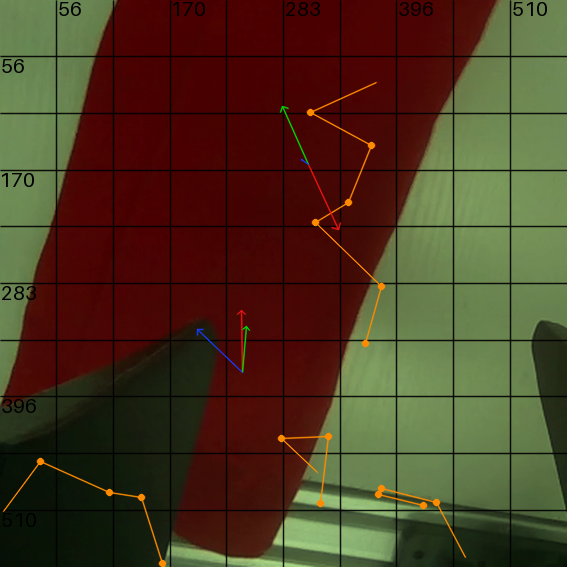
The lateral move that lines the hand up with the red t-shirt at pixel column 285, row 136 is 4 cm left.
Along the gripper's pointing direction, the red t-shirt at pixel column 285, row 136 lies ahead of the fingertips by 16 cm.
